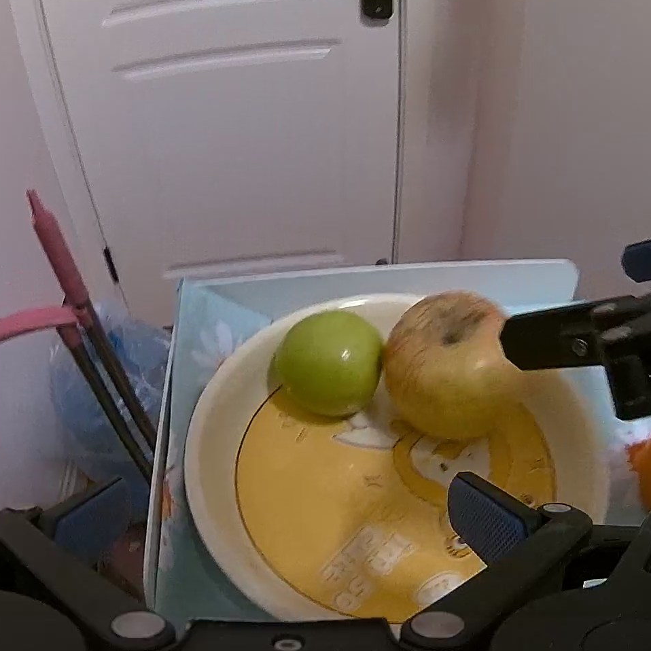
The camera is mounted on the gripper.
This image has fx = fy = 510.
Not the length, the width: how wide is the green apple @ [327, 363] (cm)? 5.1 cm
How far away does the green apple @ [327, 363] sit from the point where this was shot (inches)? 9.5 in
